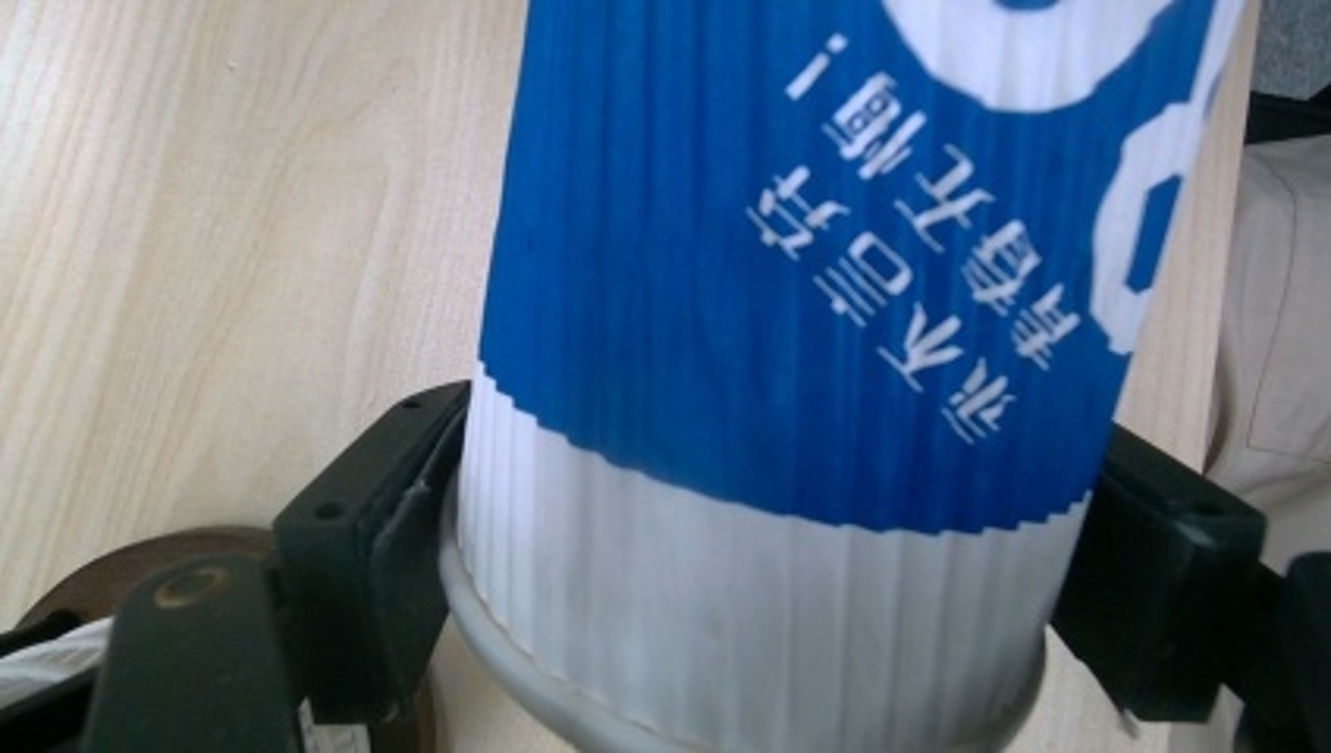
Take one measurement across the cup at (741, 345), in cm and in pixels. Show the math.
True size ≈ 5.3 cm
Edges: (486, 305), (1115, 404)
Size in pixels = sqrt((1115 - 486)^2 + (404 - 305)^2) = 637 px
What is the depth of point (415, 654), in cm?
7.1
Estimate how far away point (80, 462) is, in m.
0.175
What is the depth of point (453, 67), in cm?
18.7
